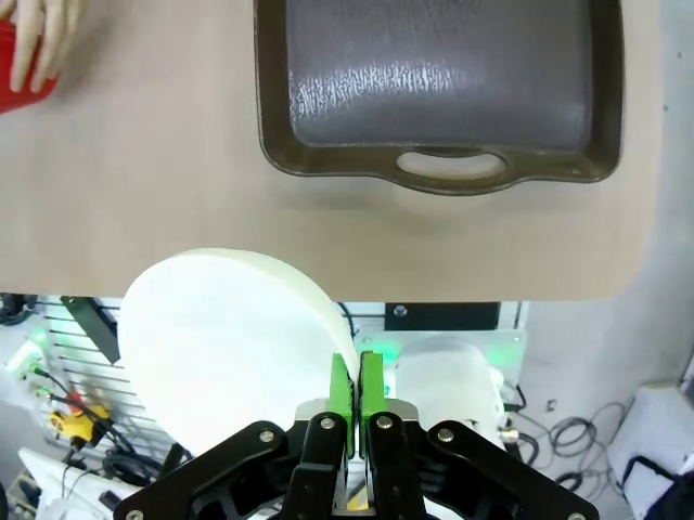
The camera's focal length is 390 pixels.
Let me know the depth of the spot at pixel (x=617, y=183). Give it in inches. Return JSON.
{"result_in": 11.7}
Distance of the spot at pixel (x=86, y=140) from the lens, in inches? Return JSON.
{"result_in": 12.1}
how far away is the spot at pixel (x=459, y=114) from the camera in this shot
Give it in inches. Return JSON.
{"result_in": 11.1}
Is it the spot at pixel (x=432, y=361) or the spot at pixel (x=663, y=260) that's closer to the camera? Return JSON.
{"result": "spot at pixel (x=432, y=361)"}
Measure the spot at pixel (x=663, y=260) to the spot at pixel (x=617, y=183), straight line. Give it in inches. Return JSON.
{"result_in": 53.1}
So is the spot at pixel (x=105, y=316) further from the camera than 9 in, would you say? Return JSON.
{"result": true}
